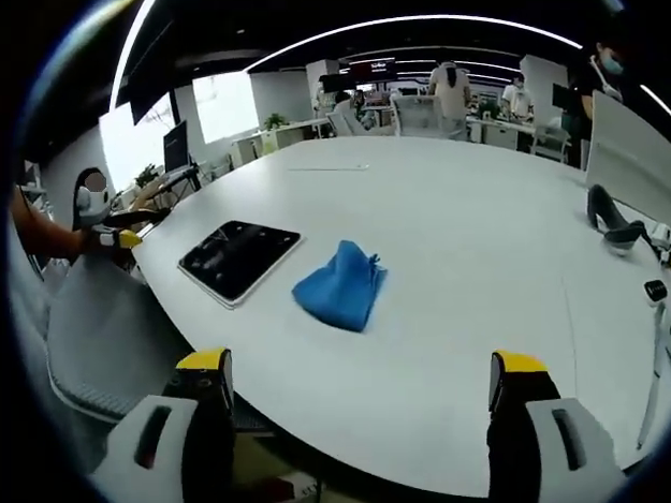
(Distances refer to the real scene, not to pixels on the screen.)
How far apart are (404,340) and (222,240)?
0.364m

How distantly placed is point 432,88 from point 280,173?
1973mm

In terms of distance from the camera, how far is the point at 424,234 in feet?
1.037

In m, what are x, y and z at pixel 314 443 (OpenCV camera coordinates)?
(-0.019, 0.146, 0.125)

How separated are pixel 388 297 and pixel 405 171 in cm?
45.2

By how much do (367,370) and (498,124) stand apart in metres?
2.897

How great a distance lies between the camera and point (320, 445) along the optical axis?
0.123m

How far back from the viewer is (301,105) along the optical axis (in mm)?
5195

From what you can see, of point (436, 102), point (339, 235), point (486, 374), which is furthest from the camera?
point (436, 102)

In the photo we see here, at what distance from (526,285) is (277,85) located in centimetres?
644.5

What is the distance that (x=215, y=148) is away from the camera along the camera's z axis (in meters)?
4.292

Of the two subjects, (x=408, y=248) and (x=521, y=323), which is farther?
(x=408, y=248)

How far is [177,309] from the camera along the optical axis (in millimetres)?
266

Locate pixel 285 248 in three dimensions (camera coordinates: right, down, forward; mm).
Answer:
(-76, -5, 336)

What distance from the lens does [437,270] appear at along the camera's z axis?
252 mm

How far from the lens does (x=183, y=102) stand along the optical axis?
10.756 feet

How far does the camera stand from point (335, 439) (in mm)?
127

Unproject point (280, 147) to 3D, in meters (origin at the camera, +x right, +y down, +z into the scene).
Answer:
(-1.048, -1.953, 3.838)

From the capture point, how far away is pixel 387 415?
0.137m

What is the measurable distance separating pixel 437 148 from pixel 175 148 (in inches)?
48.78

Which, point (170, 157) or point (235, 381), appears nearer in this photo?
point (235, 381)

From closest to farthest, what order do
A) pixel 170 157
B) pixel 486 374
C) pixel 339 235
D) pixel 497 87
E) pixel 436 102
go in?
pixel 486 374, pixel 339 235, pixel 170 157, pixel 436 102, pixel 497 87

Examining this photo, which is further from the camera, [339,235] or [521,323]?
[339,235]
